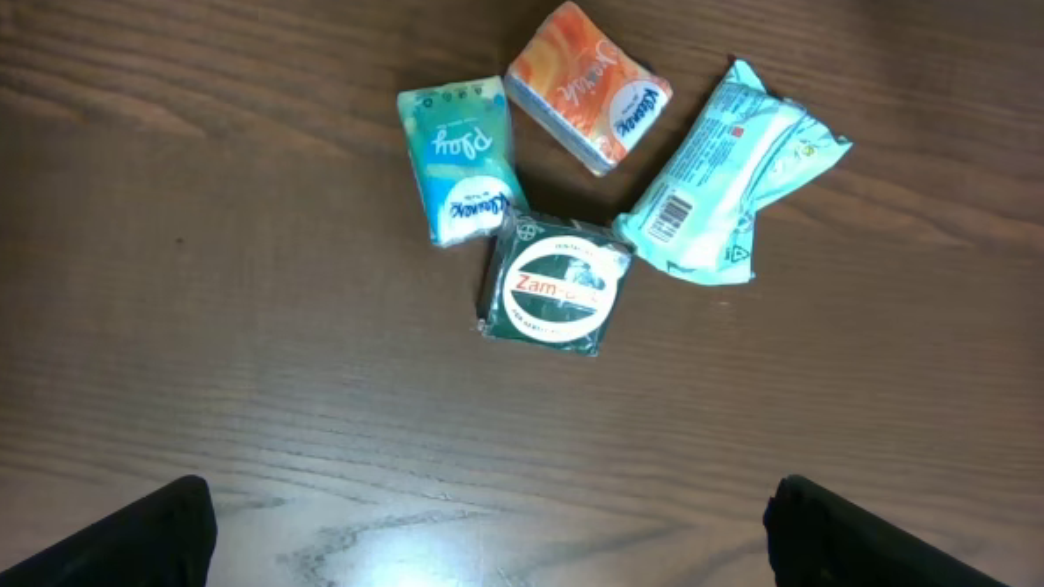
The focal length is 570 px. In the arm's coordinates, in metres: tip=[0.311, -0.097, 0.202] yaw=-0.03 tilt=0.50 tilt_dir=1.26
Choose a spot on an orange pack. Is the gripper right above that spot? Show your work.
Orange pack: pixel (594, 97)
Where the gripper would land: (425, 379)
Gap right in the picture ≈ 0.080 m
Gap up in the picture ≈ 0.143 m
Picture right, in the arm's axes = (cos(yaw), sin(yaw)) = (cos(-0.03), sin(-0.03)) = (1.000, -0.030)
Picture up, in the arm's axes = (-sin(yaw), cos(yaw)) = (0.030, 1.000)
Move = gap right × picture right + gap up × picture up = 0.080 × (1.000, -0.030) + 0.143 × (0.030, 1.000) = (0.084, 0.141) m
New position = tip + move = (0.311, -0.097) + (0.084, 0.141) = (0.395, 0.044) m
Distance to move = √(0.084² + 0.141²) = 0.164 m
Lined up (within 0.02 m)? 0.164 ≥ 0.02, so no
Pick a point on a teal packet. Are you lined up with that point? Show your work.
Teal packet: pixel (758, 148)
Where the gripper would land: (425, 379)
Gap right in the picture ≈ 0.164 m
Gap up in the picture ≈ 0.122 m
Picture right, in the arm's axes = (cos(yaw), sin(yaw)) = (cos(-0.03), sin(-0.03)) = (1.000, -0.030)
Picture up, in the arm's axes = (-sin(yaw), cos(yaw)) = (0.030, 1.000)
Move = gap right × picture right + gap up × picture up = 0.164 × (1.000, -0.030) + 0.122 × (0.030, 1.000) = (0.168, 0.117) m
New position = tip + move = (0.311, -0.097) + (0.168, 0.117) = (0.479, 0.020) m
Distance to move = √(0.168² + 0.117²) = 0.205 m
Lined up (within 0.02 m)? 0.205 ≥ 0.02, so no
